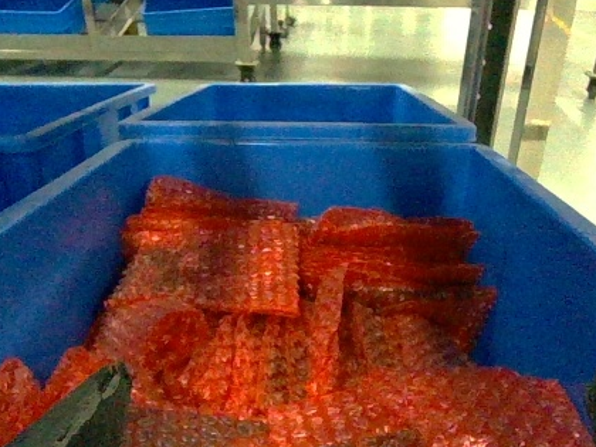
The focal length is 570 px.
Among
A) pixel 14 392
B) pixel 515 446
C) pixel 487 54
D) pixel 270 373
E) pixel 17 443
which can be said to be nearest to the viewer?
pixel 17 443

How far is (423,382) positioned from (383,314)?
0.145 metres

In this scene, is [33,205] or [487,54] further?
[487,54]

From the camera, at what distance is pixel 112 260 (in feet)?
1.506

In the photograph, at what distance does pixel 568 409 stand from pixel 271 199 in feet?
1.110

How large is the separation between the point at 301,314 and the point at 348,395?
0.120 metres

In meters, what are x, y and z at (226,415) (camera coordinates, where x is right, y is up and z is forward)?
(-0.036, -0.096, 0.280)

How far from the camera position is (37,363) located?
0.335 m

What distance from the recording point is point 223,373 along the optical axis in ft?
1.026

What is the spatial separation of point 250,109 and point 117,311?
635mm

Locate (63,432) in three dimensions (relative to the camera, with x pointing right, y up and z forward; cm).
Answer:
(-3.2, -2.9, 7.7)

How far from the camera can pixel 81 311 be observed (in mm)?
396

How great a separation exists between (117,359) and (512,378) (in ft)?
0.738

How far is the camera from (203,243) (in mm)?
459

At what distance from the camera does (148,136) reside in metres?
0.547

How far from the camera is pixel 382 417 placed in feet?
0.880

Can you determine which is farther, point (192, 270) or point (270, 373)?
point (192, 270)

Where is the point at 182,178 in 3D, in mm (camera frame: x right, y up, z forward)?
(-110, 42, 546)

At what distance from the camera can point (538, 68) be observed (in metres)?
0.756

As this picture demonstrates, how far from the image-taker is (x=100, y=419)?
8.3cm

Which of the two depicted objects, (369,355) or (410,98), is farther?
(410,98)

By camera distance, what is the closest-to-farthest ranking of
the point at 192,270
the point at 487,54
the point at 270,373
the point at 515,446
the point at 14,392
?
the point at 515,446, the point at 14,392, the point at 270,373, the point at 192,270, the point at 487,54

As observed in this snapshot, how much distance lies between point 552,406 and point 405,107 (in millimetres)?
668
